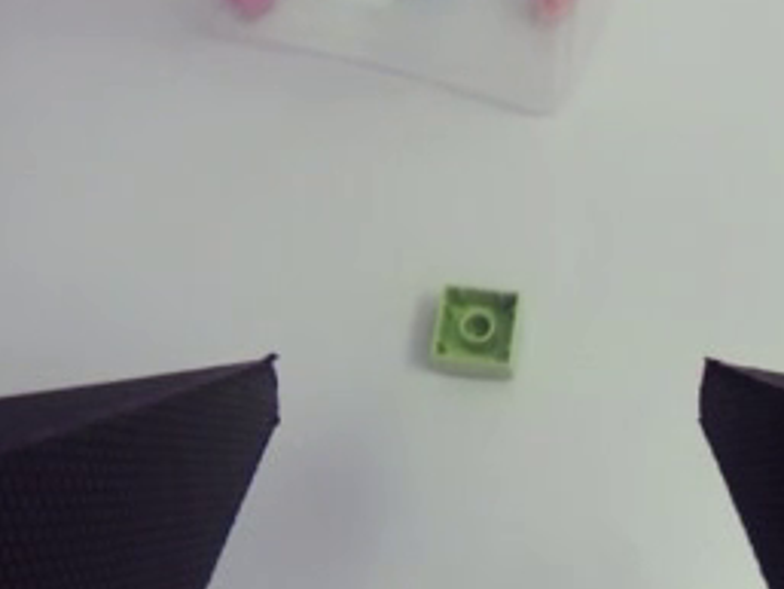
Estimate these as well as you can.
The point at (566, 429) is 0 mm above the table.
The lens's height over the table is 276 mm.
